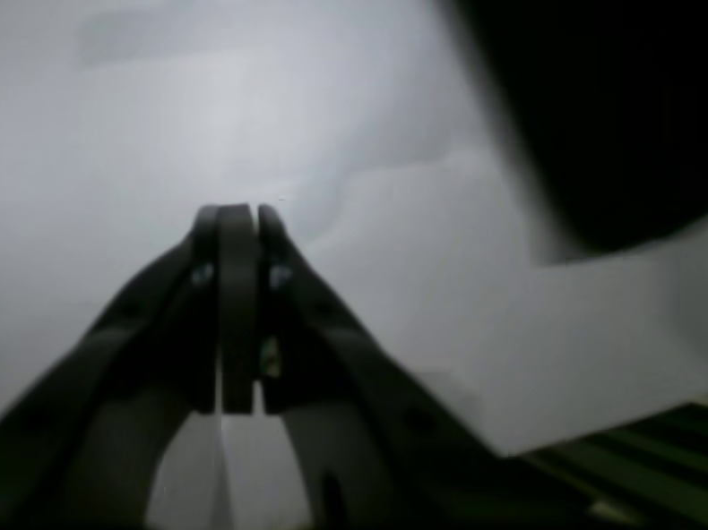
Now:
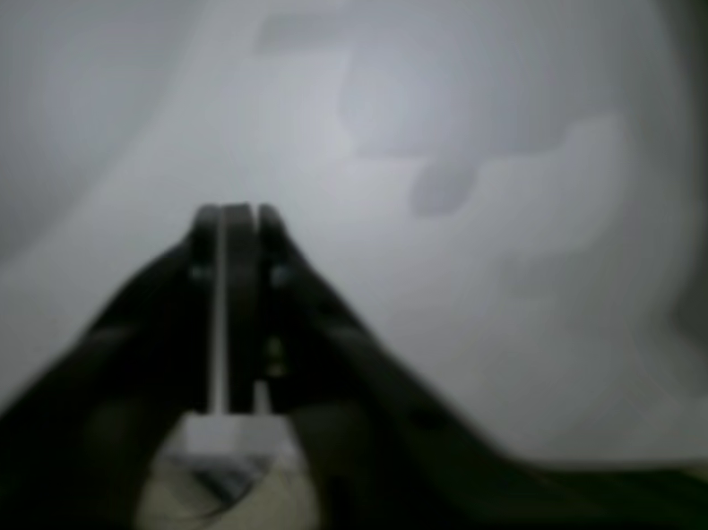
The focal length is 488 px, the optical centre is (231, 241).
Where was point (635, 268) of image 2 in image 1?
[467, 238]
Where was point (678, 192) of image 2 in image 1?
[496, 142]
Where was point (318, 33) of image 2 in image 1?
[44, 47]
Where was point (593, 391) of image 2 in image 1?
[449, 388]
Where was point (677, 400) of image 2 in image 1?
[541, 374]
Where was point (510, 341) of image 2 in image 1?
hidden
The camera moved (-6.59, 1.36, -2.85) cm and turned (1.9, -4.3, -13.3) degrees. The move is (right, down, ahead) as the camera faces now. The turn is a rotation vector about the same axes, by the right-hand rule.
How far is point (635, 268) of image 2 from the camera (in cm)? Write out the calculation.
In image 1: (467, 238)
Lens distortion: small
With the camera's turn undone = (467, 238) rotated by (-1.9, 4.3, 13.3) degrees = (506, 315)
Shift in x = 506 - 635 = -129 px
Pixels from centre = 506 - 231 = 275 px
Depth = (focal length · move right - pixels from centre · move ahead) / shift = (488 · (-6.59) - 275 · (-2.85)) / (-129) = (-3215.92 - (-783.75)) / (-129) = -2432.17 / (-129) = 18.9 cm
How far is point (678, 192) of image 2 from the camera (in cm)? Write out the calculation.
In image 1: (496, 142)
Lens distortion: too large to triangulate
Depth ≈ 18.2 cm
